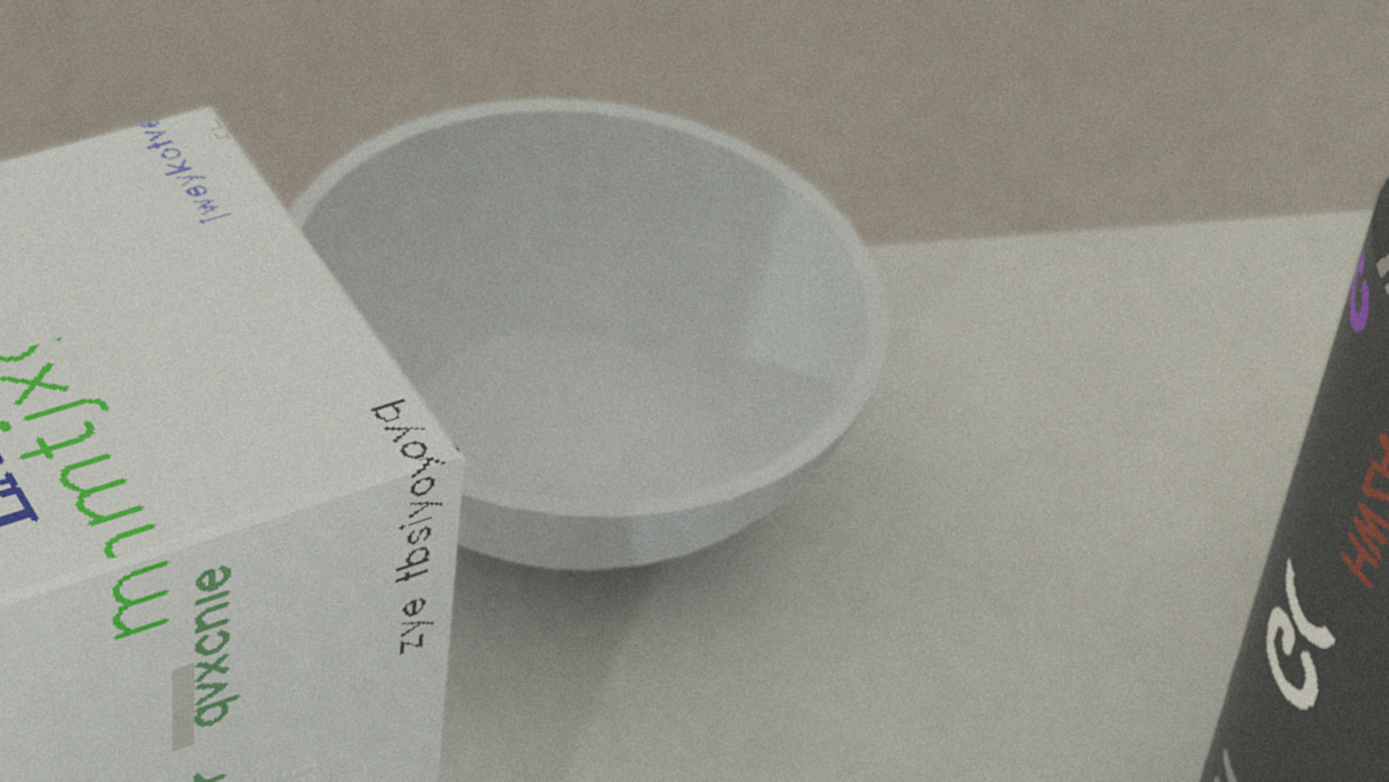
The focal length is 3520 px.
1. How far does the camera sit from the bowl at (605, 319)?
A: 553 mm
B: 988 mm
A: 553 mm
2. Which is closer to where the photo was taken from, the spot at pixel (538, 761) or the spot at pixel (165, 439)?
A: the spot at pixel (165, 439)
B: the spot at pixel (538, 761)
A: the spot at pixel (165, 439)
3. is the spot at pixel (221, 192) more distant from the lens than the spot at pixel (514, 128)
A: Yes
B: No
B: No
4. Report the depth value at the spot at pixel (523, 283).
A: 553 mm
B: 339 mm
A: 553 mm
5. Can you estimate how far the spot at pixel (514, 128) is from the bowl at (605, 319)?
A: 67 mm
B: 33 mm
B: 33 mm
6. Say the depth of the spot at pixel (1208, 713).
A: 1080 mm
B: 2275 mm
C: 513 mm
C: 513 mm
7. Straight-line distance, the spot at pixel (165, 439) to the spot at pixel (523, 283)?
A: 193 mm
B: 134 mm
A: 193 mm
